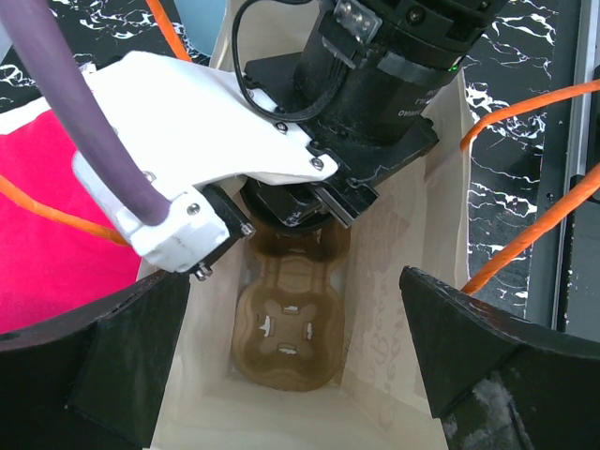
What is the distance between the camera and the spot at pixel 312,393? 12.7 inches
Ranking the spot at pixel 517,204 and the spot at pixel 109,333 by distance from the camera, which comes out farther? the spot at pixel 517,204
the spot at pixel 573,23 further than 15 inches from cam yes
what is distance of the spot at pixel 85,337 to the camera 3.0 inches
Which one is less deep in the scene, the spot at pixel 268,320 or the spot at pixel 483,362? the spot at pixel 483,362
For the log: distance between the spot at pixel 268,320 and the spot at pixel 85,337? 12.6 inches
